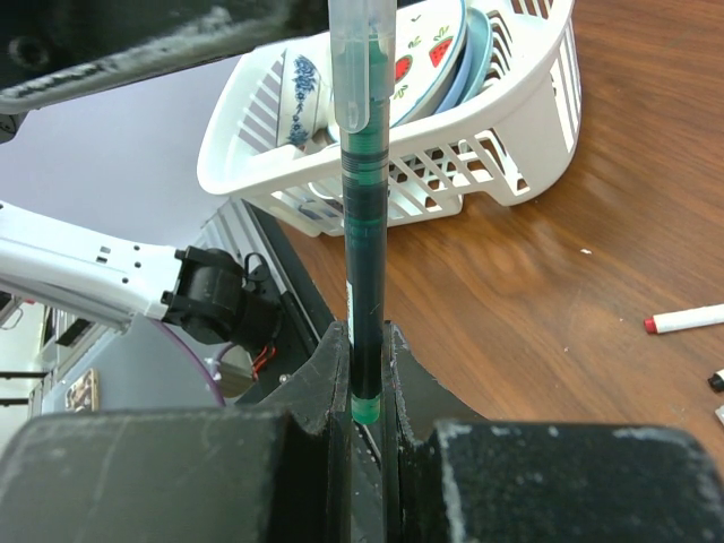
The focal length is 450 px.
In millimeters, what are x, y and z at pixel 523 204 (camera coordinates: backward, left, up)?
(-435, -149, 73)

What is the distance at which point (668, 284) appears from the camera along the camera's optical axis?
336mm

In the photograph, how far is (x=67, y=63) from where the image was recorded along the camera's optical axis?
8.8cm

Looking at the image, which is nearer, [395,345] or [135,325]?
[395,345]

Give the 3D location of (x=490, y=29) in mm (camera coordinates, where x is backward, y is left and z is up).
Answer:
(-464, -126, 261)

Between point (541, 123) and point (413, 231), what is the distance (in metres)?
0.191

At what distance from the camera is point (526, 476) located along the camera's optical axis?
3.1 centimetres

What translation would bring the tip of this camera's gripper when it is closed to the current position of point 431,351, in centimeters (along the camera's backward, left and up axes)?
(-27.5, -5.9, -5.1)

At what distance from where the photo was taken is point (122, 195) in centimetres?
65.7

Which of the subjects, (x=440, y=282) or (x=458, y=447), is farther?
(x=440, y=282)

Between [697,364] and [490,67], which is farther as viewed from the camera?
[490,67]

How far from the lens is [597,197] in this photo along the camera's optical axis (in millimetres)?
395

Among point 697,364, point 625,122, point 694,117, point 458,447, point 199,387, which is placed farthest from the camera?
point 199,387

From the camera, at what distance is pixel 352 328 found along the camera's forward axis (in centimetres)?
11.7

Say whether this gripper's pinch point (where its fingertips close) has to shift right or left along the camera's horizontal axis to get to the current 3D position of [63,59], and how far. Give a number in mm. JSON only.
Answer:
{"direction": "left", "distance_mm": 60}

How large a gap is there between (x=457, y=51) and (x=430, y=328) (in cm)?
27.2

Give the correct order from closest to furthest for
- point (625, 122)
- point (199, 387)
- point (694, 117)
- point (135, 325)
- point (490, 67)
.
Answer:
point (694, 117)
point (625, 122)
point (490, 67)
point (199, 387)
point (135, 325)

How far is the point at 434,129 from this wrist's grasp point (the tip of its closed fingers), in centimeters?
21.0

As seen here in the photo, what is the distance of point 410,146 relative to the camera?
338 mm

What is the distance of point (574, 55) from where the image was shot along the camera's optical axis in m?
0.401

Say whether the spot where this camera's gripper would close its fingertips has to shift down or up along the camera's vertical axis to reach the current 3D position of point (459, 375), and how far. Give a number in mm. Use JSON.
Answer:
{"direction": "down", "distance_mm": 69}

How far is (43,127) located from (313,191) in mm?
384

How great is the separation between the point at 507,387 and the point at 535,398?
2.5cm

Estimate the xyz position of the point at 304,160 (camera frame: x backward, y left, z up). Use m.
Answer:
(-0.381, 0.057, 0.101)

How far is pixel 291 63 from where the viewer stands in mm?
490

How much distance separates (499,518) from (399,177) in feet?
1.407

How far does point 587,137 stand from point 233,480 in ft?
1.559
